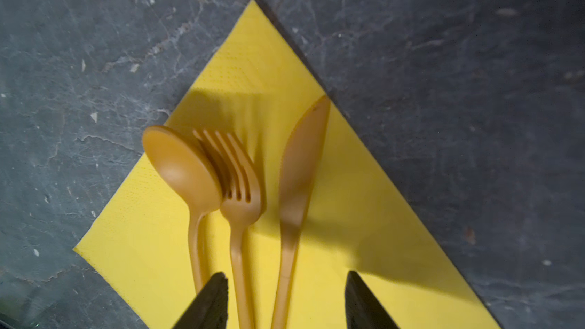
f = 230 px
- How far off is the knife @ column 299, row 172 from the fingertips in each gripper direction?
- 0.7 cm to the right; 3.9 cm up; 1.9 cm forward
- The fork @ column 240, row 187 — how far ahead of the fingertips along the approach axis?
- 2.2 cm
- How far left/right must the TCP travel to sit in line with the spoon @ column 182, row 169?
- 4.3 cm to the left
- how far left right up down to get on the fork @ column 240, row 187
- 1.8 cm to the left; 3.1 cm up
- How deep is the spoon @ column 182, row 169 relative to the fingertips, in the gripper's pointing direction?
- 2.5 cm
